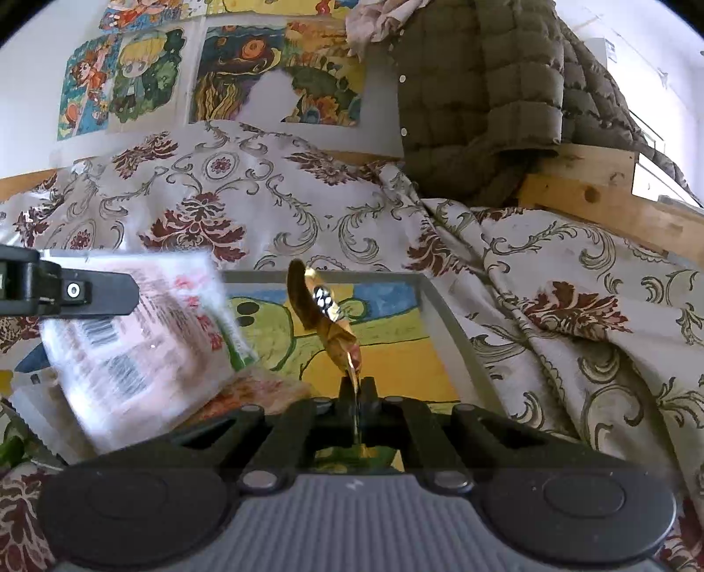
The grey tray @ (445, 326) to the spot at pixel (403, 331), how far? Report lengths in centimetres. Digits only.
4.3
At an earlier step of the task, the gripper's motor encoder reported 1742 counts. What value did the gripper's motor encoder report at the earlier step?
The gripper's motor encoder reported 1742 counts.
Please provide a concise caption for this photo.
A black gripper holds a crinkled gold wrapper in front of patterned fabric, with colourful artwork on the wall behind.
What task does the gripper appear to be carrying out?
The gripper appears to be picking up or placing a shiny gold wrapper over a framed, colourful surface.
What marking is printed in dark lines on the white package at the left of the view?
The package bears barcodes printed in dark lines.
